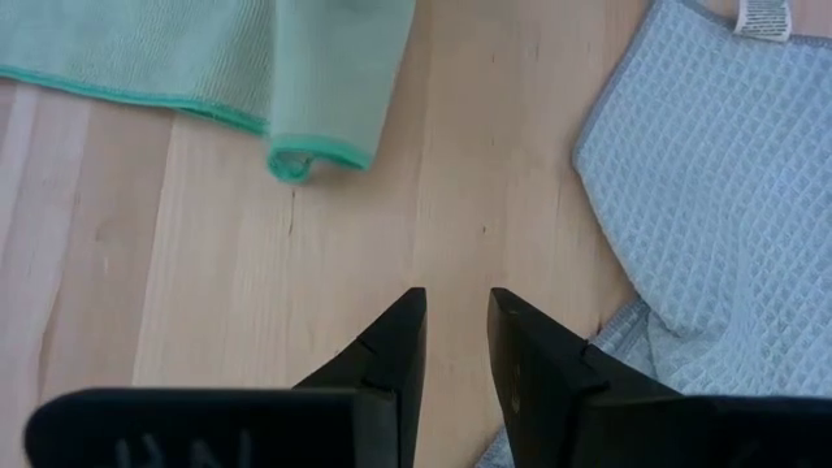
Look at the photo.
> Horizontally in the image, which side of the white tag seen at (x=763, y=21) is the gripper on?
left
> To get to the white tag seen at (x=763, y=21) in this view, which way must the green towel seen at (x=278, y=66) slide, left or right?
right
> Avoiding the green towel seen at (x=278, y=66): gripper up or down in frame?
down
